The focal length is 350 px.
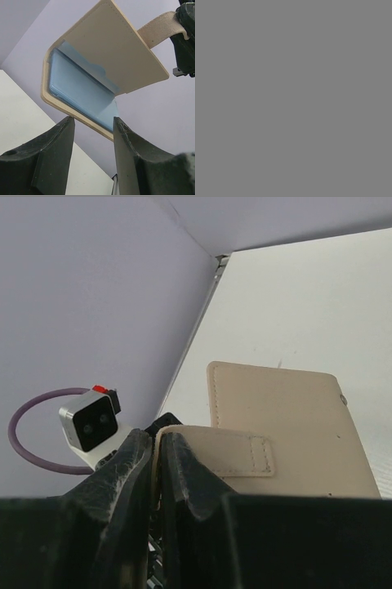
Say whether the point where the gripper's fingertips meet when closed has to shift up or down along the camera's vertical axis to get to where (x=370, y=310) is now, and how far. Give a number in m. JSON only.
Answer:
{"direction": "up", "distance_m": 0.147}

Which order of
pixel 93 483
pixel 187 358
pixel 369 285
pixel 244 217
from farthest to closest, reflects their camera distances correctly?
pixel 187 358
pixel 244 217
pixel 369 285
pixel 93 483

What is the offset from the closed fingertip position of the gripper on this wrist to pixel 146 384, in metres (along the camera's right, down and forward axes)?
(-0.108, -0.039, 0.723)

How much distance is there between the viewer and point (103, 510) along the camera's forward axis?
6.2cm

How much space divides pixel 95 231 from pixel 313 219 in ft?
1.412

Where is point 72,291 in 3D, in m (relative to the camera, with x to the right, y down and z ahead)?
(-0.258, -0.213, 0.713)

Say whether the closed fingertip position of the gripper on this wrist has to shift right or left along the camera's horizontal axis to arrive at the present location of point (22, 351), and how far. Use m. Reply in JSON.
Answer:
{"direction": "left", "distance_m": 0.328}

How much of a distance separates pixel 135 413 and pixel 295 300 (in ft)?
1.453

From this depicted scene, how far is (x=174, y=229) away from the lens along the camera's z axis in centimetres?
84.5

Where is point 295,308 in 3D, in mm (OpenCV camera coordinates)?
(182, -158, 673)

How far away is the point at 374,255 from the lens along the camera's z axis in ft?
1.976

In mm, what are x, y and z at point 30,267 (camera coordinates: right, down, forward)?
(-321, -245, 651)

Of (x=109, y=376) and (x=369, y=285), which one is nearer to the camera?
(x=369, y=285)

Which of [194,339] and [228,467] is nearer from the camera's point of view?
[228,467]

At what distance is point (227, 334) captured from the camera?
772 millimetres

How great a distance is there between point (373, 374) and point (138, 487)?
1.711 ft

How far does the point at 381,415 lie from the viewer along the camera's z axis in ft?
1.655

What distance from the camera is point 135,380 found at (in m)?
0.846

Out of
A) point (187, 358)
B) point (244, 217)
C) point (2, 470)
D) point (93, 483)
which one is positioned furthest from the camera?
point (187, 358)

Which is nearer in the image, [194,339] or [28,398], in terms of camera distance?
[28,398]

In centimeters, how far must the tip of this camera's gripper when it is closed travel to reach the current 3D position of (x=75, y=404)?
17.4

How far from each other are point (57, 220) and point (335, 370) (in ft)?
1.923

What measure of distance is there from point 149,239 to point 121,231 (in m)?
0.075

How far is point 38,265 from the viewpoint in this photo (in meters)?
0.660

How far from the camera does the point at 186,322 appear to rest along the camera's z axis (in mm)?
917

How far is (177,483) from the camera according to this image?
8.7 centimetres

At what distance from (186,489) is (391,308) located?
573mm
